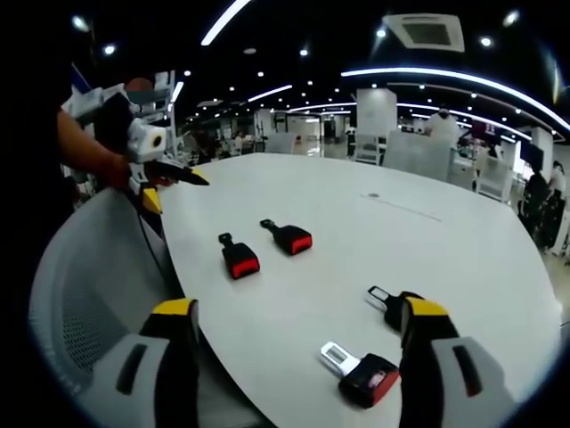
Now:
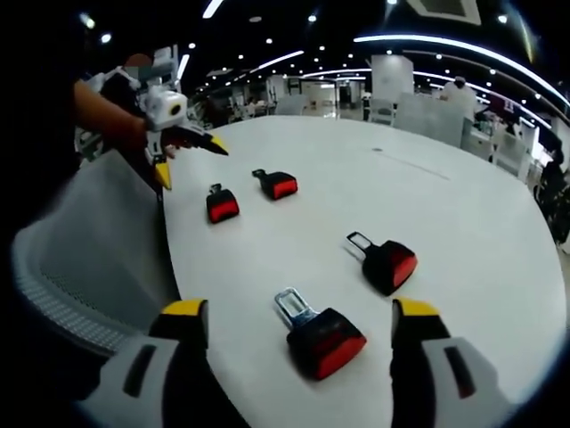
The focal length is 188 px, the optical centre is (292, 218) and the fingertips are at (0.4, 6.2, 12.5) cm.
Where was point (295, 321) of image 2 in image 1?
[342, 369]
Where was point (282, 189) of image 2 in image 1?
[300, 245]
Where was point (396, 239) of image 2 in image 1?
[409, 290]
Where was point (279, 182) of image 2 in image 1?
[296, 238]
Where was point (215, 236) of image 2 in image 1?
[240, 294]
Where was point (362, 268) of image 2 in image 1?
[385, 318]
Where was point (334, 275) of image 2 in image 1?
[363, 326]
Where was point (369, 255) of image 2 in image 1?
[388, 305]
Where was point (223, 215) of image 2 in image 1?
[244, 272]
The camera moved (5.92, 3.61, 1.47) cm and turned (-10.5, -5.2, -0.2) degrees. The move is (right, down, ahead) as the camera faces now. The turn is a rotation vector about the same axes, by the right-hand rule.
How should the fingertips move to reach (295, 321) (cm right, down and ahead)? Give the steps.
Match in image 1: (342, 369)
Lens distortion: too large to triangulate
Estimated depth ≈ 14.0 cm
Right of the camera ≈ 0.3 cm
Down from the camera ≈ 8.6 cm
Offset = (right, down, depth) - fingertips = (0.3, 8.6, 14.0) - (0.4, 6.2, 12.5) = (-0.1, 2.4, 1.5) cm
Is that point where the fingertips would close? no
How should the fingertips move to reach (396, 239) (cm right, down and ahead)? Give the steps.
Match in image 1: (409, 290)
Lens distortion: too large to triangulate
Estimated depth ≈ 22.1 cm
Right of the camera ≈ 13.9 cm
Down from the camera ≈ 2.8 cm
Offset = (right, down, depth) - fingertips = (13.9, 2.8, 22.1) - (0.4, 6.2, 12.5) = (13.5, -3.4, 9.6) cm
Is that point where the fingertips would close? no
